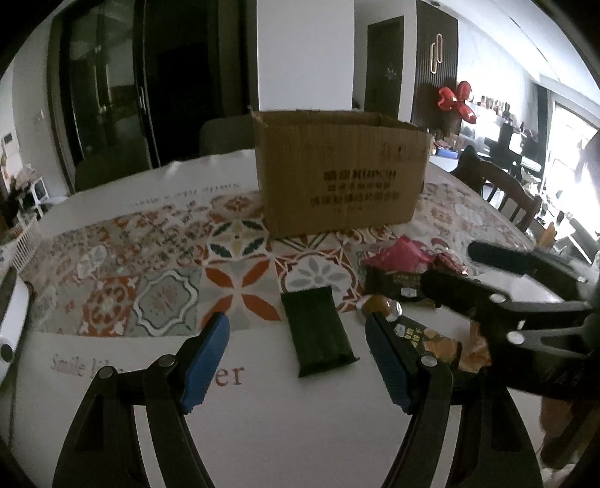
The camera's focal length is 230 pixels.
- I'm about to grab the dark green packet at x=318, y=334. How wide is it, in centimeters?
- 4.8 centimeters
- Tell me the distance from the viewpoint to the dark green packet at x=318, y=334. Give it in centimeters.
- 19.7 centimeters
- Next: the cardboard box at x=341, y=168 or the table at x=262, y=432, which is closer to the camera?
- The table
